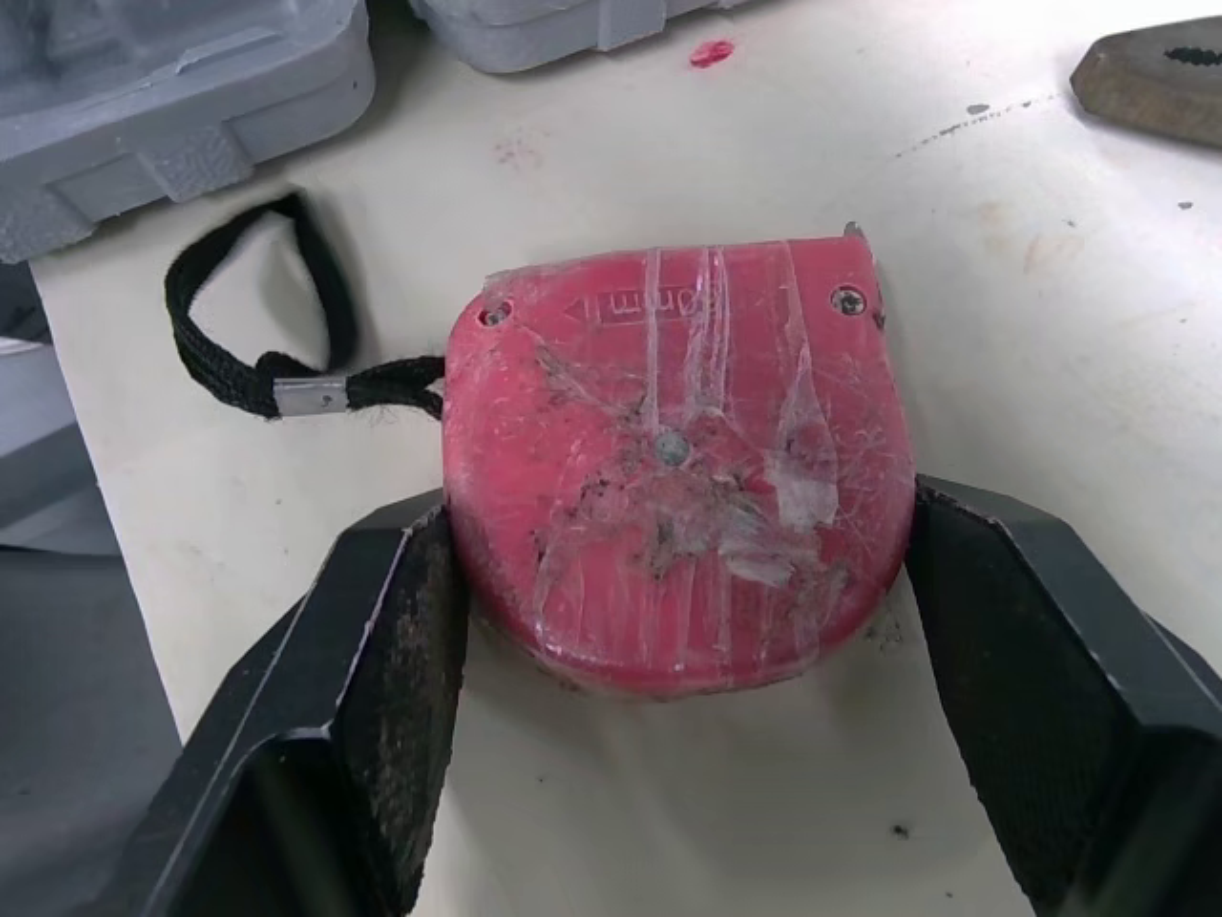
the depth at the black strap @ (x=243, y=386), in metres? 0.106 metres
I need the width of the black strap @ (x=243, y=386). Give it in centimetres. 2.8 centimetres
